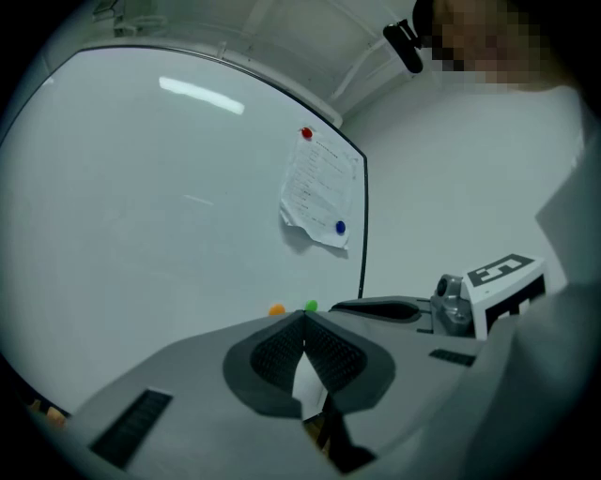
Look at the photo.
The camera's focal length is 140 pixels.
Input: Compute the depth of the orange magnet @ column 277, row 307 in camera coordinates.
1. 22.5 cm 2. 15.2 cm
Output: 1.
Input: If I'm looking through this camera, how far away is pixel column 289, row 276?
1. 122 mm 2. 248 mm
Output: 2.
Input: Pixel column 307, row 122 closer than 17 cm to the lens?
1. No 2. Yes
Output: 1.
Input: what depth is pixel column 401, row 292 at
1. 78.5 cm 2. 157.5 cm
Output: 1.
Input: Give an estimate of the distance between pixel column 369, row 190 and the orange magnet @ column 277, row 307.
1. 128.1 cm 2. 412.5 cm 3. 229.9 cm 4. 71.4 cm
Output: 1.
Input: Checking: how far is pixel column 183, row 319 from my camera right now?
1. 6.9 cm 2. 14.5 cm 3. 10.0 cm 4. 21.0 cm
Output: 2.
